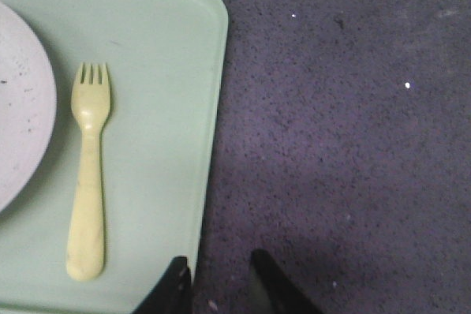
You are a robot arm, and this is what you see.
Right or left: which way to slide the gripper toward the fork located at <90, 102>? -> left
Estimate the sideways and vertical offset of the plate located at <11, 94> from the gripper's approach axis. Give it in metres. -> 0.147 m left, 0.029 m up
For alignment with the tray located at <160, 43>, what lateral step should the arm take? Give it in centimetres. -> 4.8 cm left
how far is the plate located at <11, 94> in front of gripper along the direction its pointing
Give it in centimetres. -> 17.6 cm
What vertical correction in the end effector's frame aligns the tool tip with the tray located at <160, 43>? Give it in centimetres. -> 6.1 cm up
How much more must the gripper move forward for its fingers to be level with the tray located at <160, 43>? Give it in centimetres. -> 22.0 cm
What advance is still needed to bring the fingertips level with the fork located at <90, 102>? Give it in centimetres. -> 17.8 cm
